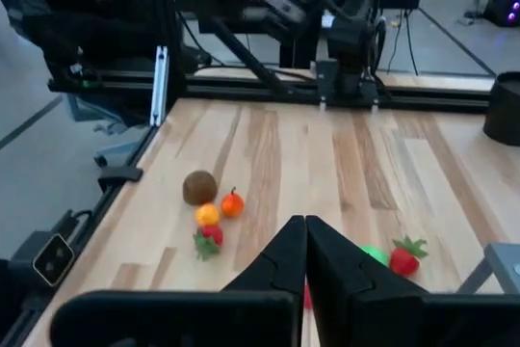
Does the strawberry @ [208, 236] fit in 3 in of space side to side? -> Yes
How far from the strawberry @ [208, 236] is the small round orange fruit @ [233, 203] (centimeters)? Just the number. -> 6.1
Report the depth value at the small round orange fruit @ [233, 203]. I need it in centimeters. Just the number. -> 41.1
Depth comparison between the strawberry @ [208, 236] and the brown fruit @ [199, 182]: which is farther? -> brown fruit
